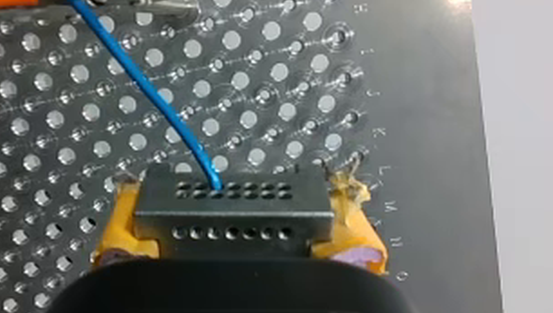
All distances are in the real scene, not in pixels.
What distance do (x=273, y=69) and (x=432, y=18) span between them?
7.7 cm

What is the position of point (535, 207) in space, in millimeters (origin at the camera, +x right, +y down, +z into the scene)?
(135, 27, 296)

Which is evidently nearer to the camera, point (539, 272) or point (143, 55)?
point (143, 55)

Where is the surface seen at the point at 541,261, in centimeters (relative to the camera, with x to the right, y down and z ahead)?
(14.1, 5.6, 30.3)

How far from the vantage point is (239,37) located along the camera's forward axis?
0.868 ft

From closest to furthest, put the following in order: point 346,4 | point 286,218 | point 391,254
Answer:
point 286,218 < point 346,4 < point 391,254

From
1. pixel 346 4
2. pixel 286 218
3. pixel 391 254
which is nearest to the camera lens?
pixel 286 218

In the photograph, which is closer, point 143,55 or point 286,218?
point 286,218

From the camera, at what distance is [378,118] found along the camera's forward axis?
0.27m

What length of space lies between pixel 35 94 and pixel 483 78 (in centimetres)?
22.7

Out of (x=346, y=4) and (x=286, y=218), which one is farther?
(x=346, y=4)

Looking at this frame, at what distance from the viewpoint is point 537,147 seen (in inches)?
11.36

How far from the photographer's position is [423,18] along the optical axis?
262 millimetres

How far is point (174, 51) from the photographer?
26.8cm

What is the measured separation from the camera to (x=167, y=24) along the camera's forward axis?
10.40 inches

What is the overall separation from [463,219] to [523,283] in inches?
2.21

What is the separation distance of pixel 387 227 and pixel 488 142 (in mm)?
66

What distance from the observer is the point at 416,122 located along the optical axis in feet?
0.90

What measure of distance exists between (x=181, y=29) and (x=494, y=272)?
204 mm

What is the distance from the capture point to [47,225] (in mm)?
292

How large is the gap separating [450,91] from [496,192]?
6.3cm

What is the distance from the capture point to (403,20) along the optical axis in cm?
26.3

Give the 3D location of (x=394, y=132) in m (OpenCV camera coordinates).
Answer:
(0.059, -0.012, 0.276)
